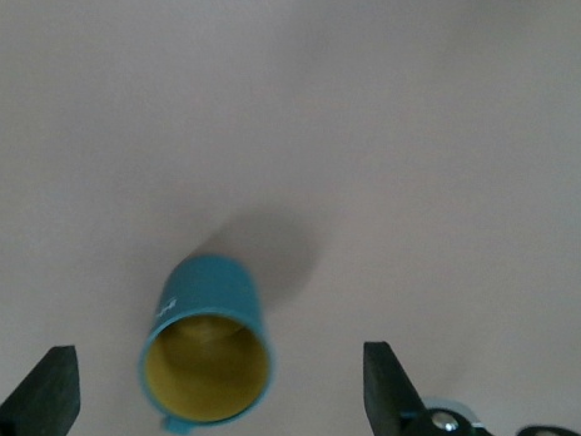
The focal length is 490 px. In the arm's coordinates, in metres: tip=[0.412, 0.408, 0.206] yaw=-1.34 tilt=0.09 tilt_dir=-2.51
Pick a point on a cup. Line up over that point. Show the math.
Cup: at (207, 343)
Spot straight below the gripper: (226, 198)
Error right in the image ≈ -0.018 m
Error up in the image ≈ -0.112 m
Image right, in the arm's axes = (cos(yaw), sin(yaw)) = (cos(-1.34), sin(-1.34)) = (0.229, -0.973)
Image up, in the arm's axes = (-sin(yaw), cos(yaw)) = (0.973, 0.229)
Move = error right * image right + error up * image up = -0.018 * (0.229, -0.973) + (-0.112) * (0.973, 0.229) = (-0.113, -0.008) m
Target = tip + move = (0.412, 0.408) + (-0.113, -0.008) = (0.299, 0.400) m
Distance to move = sqrt((-0.113)^2 + (-0.008)^2) = 0.113 m
Lined up already (within 0.02 m)? 0.113 >= 0.02, so no
